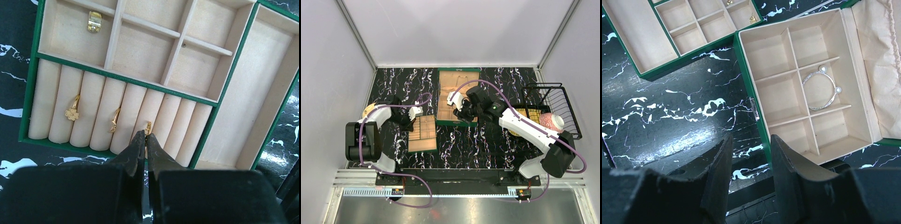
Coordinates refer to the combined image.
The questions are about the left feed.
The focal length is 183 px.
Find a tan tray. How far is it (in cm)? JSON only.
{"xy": [261, 93], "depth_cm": 18.2}
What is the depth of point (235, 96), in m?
0.178
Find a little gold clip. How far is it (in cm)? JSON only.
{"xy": [94, 21], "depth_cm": 13.6}
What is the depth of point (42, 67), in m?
0.127
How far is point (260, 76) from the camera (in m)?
0.177
